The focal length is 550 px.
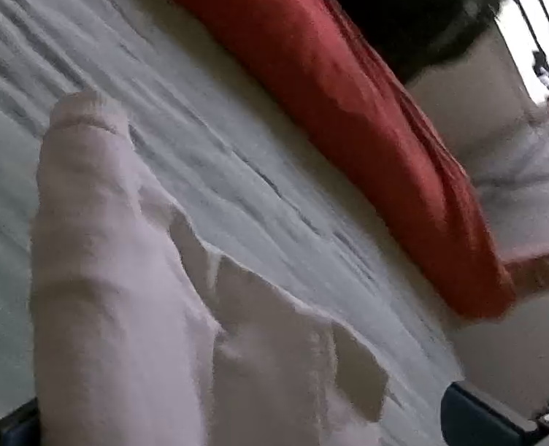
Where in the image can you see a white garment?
(155,350)

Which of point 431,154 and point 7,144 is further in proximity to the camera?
point 431,154

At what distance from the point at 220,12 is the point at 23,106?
1.321 ft

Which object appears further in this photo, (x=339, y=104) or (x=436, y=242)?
(x=436, y=242)

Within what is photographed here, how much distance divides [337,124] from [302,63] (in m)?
0.111

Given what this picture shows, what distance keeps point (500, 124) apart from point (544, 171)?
39.8 cm

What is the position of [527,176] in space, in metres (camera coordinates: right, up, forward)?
(1.244, 0.243, 2.483)

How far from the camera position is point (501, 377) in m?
1.900

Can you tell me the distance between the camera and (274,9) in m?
0.621

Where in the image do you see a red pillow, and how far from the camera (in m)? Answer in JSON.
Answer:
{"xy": [272, 6], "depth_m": 0.618}

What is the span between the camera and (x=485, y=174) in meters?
2.624

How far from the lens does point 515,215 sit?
7.871 feet

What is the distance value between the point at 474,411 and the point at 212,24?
578 mm

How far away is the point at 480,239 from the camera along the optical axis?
102.7 cm

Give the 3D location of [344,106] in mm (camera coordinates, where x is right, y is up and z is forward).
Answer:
(96, 159, 733)

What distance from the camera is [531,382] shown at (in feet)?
5.927

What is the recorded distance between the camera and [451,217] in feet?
3.128

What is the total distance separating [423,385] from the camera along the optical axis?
24.45 inches

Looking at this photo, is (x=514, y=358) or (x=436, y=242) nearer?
(x=436, y=242)
